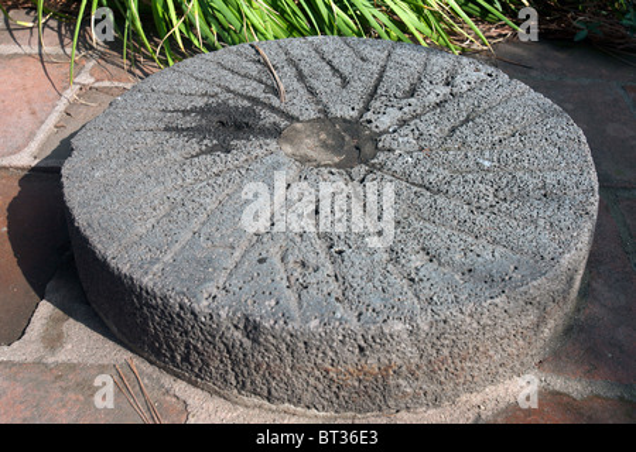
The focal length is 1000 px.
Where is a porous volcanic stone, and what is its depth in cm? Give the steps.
Pixel: (335, 278)
Edges: (68, 211), (590, 232)
Span in pixels = √((590 - 68)² + (232 - 211)²) = 522 px
Physical span ≈ 57.4 cm
Depth = focal length · physical span / span in pixels = 1000 · 57.4 / 522 = 110.0 cm
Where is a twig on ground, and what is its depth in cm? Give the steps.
Pixel: (144, 393)
Edges: (129, 358), (160, 423)
Span in pixels = √((160 - 129)² + (423 - 358)²) = 72 px
Physical span ≈ 7.8 cm
Depth = focal length · physical span / span in pixels = 1000 · 7.8 / 72 = 108.3 cm
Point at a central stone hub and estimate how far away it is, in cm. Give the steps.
Pixel: (328, 143)
Edges: (279, 140), (375, 146)
Span in pixels = √((375 - 279)² + (146 - 140)²) = 96 px
Physical span ≈ 11.6 cm
Depth = focal length · physical span / span in pixels = 1000 · 11.6 / 96 = 120.8 cm
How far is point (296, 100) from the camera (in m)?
1.280
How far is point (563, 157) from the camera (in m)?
1.182
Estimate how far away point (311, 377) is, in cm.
102.6
